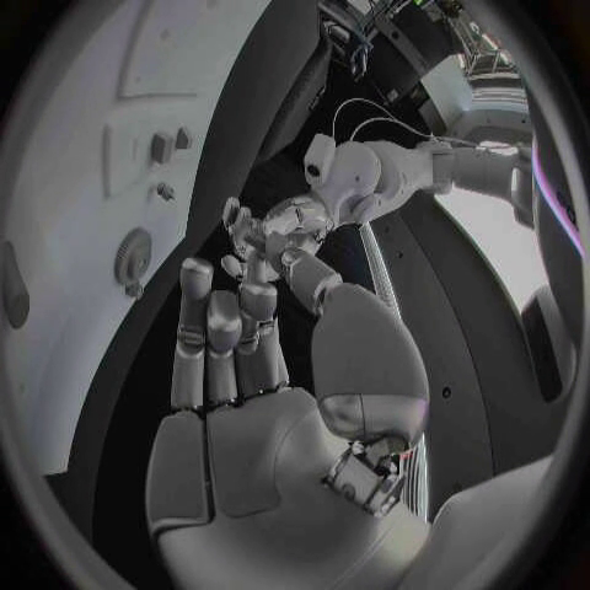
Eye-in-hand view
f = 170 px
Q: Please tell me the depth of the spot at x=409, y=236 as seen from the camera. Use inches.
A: 77.6 inches
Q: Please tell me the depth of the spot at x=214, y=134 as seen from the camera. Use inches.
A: 8.0 inches
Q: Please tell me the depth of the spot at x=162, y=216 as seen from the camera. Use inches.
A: 7.4 inches
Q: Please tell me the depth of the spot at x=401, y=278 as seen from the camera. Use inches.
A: 78.9 inches
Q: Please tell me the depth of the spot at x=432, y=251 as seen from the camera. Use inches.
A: 64.3 inches
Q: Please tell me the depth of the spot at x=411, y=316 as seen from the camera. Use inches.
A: 69.1 inches
